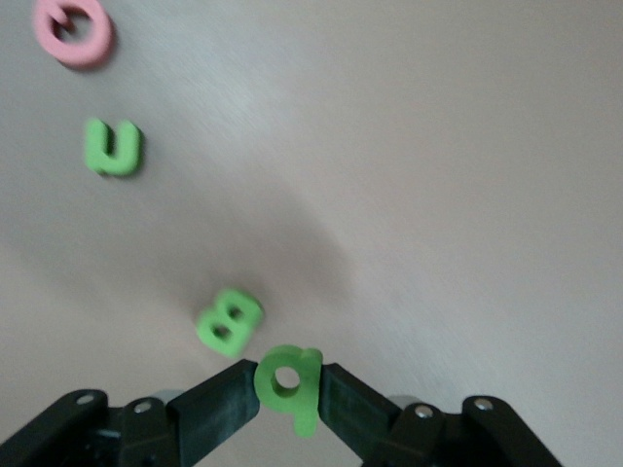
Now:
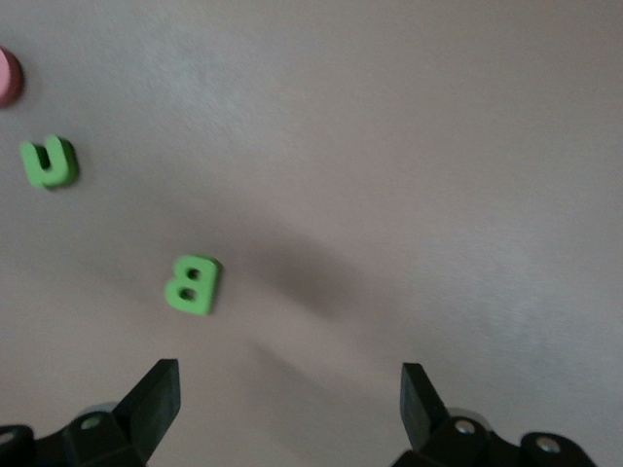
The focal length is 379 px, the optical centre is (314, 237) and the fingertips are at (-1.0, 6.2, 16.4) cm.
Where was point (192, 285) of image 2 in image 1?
[229, 324]
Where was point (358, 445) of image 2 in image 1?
out of view
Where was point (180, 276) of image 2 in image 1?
[220, 312]
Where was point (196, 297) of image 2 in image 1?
[229, 337]
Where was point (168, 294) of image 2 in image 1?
[201, 327]
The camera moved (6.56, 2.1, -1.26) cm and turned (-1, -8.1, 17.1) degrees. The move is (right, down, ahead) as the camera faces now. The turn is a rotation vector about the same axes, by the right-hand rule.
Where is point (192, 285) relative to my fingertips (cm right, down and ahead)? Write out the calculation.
Match in image 1: (229, 324)
Lens distortion: small
Corrected for the turn = (229, 324) rotated by (1, 8.1, -17.1) degrees = (311, 329)
Parallax in x = 311 − 192 = 119 px
Pixels from centre = 311 − 314 = -3 px
Depth = (focal length × move right − pixels from centre × move ahead) ÷ parallax = (379 × 6.56 − (-3) × (-1.26)) ÷ 119 = (2486.24 − 3.78) ÷ 119 = 2482.46 ÷ 119 = 20.9 cm
Right of the camera = (x − centre x) × depth ÷ focal length = (192 − 314) × 20.9 ÷ 379 = -6.7 cm
Down from the camera = (y − centre y) × depth ÷ focal length = (285 − 237) × 20.9 ÷ 379 = 2.6 cm
Offset = (right, down, depth) − fingertips = (-6.7, 2.6, 20.9) − (-1.0, 6.2, 16.4) = (-5.7, -3.6, 4.5) cm
Between the fingers? no
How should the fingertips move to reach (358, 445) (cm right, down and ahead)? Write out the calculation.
Match in image 1: out of view, so can't triangulate
Estimated depth ≈ 22.2 cm
Right of the camera = (x − centre x) × depth ÷ focal length = (358 − 314) × 22.2 ÷ 379 = 2.6 cm
Down from the camera = (y − centre y) × depth ÷ focal length = (445 − 237) × 22.2 ÷ 379 = 12.2 cm
Offset = (right, down, depth) − fingertips = (2.6, 12.2, 22.2) − (-1.0, 6.2, 16.4) = (3.6, 6.0, 5.8) cm
Between the fingers? no
